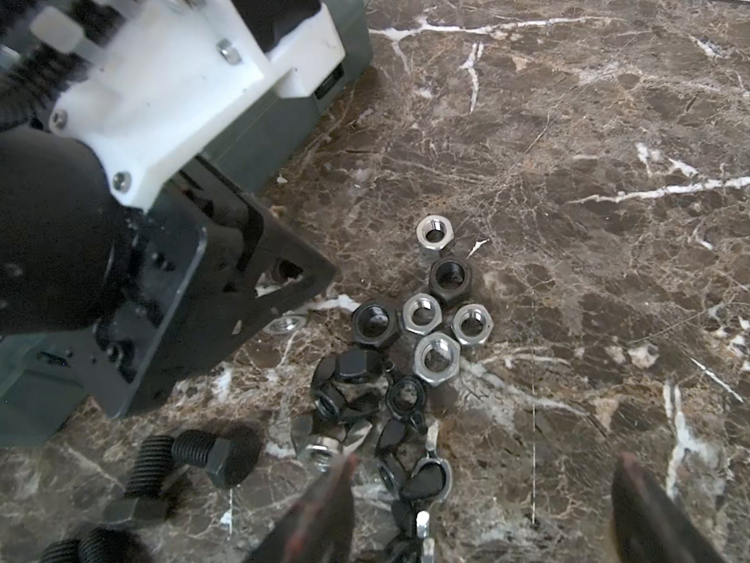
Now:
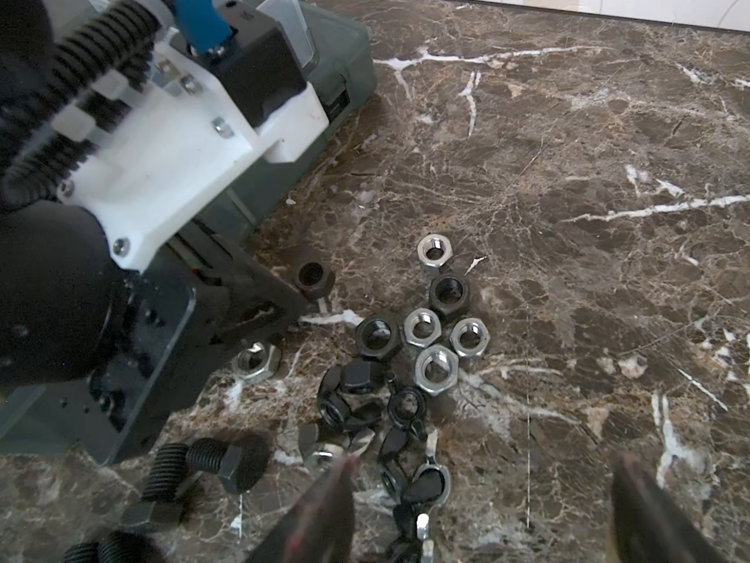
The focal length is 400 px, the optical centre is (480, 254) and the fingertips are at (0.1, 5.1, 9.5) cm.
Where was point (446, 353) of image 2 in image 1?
[447, 341]
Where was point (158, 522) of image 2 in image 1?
[142, 519]
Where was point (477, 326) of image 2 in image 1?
[480, 312]
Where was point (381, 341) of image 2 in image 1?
[379, 328]
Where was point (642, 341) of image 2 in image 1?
[654, 329]
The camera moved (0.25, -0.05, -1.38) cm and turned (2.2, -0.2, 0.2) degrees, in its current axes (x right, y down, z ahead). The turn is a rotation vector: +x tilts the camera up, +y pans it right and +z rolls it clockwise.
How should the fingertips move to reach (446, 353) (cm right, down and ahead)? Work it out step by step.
Same point in image 1: (447, 341)
Lens distortion: small
With the camera's turn undone = (447, 341) rotated by (-2.2, 0.2, -0.2) degrees = (448, 357)
Disparity in y = 357 − 353 = 4 px, too small to triangulate
Depth ≈ 22.1 cm
Right of the camera ≈ -1.9 cm
Down from the camera ≈ 5.1 cm
From the fingertips = (right, down, depth) − fingertips = (-1.9, 5.1, 22.1) − (0.1, 5.1, 9.5) = (-2.0, 0.0, 12.6) cm
If I closed now, would that point be between the fingertips? no
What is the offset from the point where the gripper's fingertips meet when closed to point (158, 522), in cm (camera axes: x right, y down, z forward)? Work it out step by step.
Same point in image 1: (142, 519)
Lens distortion: small, but non-square pixels can throw off triangulation
Depth ≈ 17.8 cm
Right of the camera ≈ -14.4 cm
Down from the camera ≈ 11.1 cm
From the fingertips = (right, down, depth) − fingertips = (-14.4, 11.1, 17.8) − (0.1, 5.1, 9.5) = (-14.5, 6.0, 8.3) cm
If I closed now, would that point be between the fingertips? no
